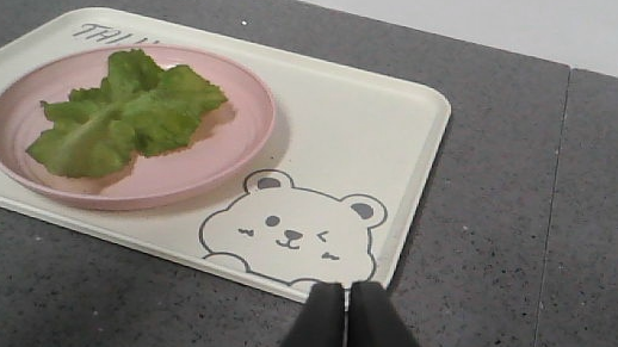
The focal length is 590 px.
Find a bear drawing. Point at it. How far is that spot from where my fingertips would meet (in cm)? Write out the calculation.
Where the fingertips would meet: pixel (344, 321), depth ≈ 12.0 cm
Bear drawing: pixel (285, 233), depth ≈ 38.7 cm
Ahead = object depth − fingertip depth = 38.7 − 12.0 = 26.7 cm
Right of the fingertips ≈ -3.9 cm
Down from the fingertips ≈ 0.9 cm
Distance = √(ahead² + right² + down²) = √(26.7² + (-3.9)² + 0.9²) = 27.0 cm
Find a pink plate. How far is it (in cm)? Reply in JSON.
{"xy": [233, 134], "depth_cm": 45.9}
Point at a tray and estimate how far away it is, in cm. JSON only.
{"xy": [320, 209], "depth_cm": 41.0}
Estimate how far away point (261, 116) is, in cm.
46.5
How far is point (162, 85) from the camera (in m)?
0.471
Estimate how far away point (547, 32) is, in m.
0.625
